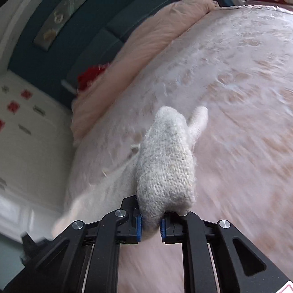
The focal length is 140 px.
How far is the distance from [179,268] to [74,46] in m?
2.07

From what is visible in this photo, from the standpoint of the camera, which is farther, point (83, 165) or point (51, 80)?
point (51, 80)

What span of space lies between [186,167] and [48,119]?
2.13m

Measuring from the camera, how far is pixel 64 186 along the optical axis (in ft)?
4.47

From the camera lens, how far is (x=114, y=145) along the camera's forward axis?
0.56 m

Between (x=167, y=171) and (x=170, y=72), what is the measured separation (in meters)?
0.57

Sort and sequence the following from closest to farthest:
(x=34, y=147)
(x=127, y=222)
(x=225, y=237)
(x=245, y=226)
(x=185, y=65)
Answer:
(x=225, y=237)
(x=127, y=222)
(x=245, y=226)
(x=185, y=65)
(x=34, y=147)

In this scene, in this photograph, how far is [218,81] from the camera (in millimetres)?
302

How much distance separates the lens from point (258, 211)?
120 mm

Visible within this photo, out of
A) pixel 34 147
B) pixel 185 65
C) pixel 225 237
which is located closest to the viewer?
pixel 225 237

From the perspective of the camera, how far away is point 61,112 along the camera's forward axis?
185.2cm

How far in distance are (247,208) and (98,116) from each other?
1014mm

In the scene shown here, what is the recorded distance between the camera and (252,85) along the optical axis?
0.21 meters

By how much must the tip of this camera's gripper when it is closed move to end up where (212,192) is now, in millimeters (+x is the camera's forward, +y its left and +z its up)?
(70, -100, -32)

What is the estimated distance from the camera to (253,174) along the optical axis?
0.494ft

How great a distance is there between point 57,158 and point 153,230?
1780mm

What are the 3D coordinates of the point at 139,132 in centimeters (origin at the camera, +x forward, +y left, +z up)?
(46.3, 2.3, 4.8)

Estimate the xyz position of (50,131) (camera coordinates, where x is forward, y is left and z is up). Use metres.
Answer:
(1.560, 1.300, 0.211)

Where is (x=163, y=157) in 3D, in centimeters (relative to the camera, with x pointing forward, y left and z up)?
(8.9, -1.1, -0.7)

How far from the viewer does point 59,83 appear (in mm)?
1591

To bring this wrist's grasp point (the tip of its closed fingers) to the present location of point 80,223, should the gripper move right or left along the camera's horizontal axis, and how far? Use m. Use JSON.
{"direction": "left", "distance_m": 0.044}

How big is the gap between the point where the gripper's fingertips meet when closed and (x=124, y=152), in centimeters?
35.5

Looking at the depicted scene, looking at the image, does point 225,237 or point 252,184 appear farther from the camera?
point 252,184

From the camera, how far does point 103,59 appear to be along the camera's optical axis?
1.38m

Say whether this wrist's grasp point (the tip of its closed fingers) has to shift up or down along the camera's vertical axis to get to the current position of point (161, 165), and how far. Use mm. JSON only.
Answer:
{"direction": "up", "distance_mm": 30}

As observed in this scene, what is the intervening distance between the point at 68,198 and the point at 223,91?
938 mm
